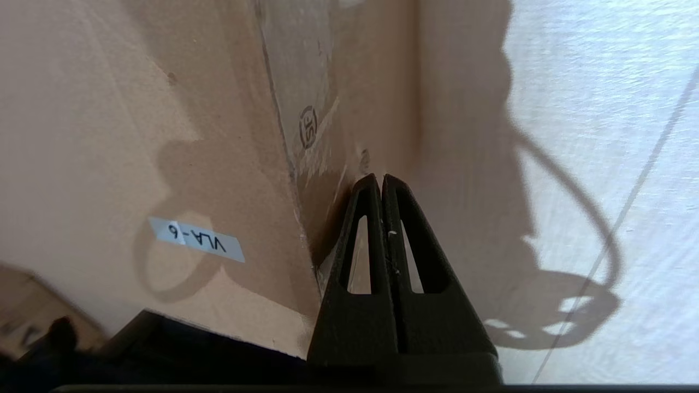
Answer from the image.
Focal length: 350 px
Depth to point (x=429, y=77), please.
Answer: Around 8.4 in.
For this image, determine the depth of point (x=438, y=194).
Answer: Around 10.8 in.
